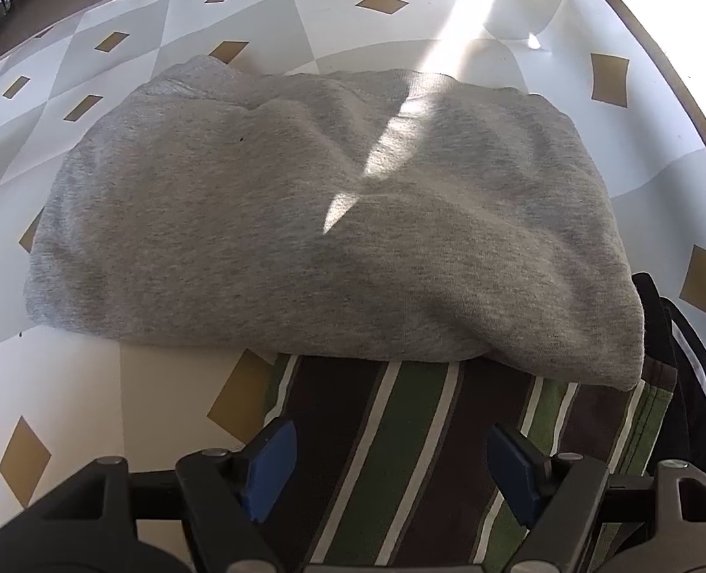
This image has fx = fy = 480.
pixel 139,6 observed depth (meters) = 0.611
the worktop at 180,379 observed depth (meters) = 0.259
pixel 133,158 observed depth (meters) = 0.287
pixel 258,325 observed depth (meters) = 0.226
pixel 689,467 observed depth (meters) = 0.074
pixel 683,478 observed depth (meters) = 0.071
